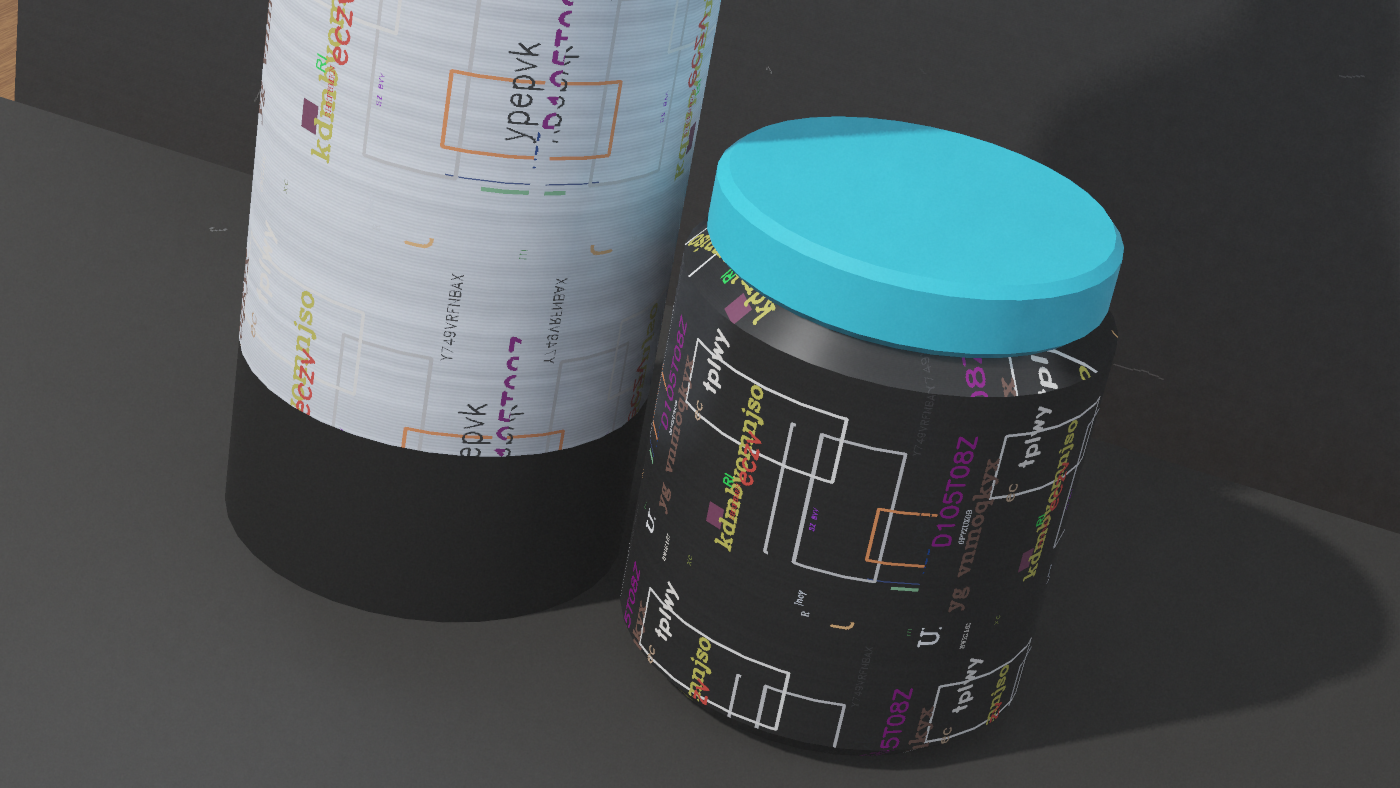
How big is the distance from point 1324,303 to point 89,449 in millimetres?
327

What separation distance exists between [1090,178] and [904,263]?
0.236 m

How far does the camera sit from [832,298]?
16.82 inches

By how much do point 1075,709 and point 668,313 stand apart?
18.2cm

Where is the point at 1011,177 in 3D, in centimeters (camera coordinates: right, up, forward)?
(6.2, 4.3, 47.2)

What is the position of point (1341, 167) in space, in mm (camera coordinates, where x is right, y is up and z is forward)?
(169, 60, 625)

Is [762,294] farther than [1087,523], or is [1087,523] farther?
[1087,523]

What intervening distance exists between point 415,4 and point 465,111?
0.022 metres

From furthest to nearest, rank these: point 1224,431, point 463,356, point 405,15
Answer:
point 1224,431, point 463,356, point 405,15

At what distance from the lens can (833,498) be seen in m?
0.440

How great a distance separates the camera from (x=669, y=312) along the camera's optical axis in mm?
635

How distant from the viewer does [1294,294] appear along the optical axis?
2.109ft

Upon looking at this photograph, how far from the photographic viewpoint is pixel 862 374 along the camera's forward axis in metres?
0.428

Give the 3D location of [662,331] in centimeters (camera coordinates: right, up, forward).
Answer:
(-1.0, 1.6, 62.4)

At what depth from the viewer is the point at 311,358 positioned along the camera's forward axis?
18.48 inches

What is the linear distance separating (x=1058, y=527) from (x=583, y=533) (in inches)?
3.93

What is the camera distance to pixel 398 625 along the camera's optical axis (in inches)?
19.14

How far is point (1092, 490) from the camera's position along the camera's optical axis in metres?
0.588

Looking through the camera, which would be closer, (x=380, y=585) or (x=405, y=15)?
(x=405, y=15)

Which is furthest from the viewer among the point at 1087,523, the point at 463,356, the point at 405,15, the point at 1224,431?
the point at 1224,431

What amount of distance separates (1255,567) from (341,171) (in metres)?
0.248

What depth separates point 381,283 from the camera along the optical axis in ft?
1.492
